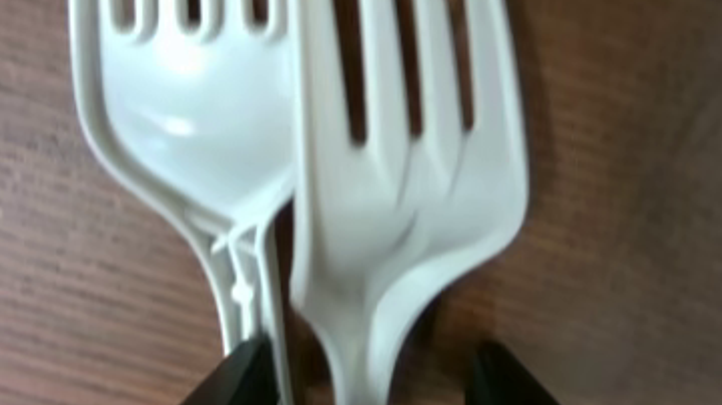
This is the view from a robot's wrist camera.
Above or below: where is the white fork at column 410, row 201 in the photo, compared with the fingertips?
above
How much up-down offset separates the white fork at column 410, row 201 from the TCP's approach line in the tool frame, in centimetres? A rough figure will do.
3 up
